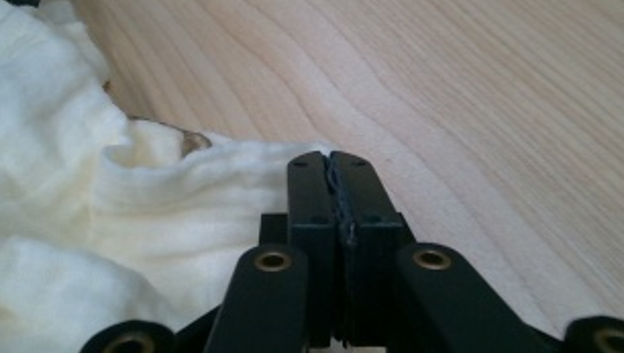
For the log: distance between the point at (x=13, y=88) and the cloth near (x=11, y=249), in millimetres? Roughly is fine. Answer: 35 mm.
Please report the distance between the lens and the point at (x=209, y=39). (in millimetres) Roughly is fine. Answer: 157 mm.
dist the point at (x=431, y=109) to the point at (x=209, y=39), in millimetres? Roughly is fine. Answer: 82 mm.
How far is the cloth near (x=11, y=249) from where the picture was taken, in millimetres? Roughly is fine. Answer: 82 mm.
For this image, determine the depth of the point at (x=160, y=292). (in millimetres) Roughly is fine. Answer: 93 mm.
What is the distance between the camera and the point at (x=421, y=82), in millimetres? Roughly is fine. Answer: 145 mm.
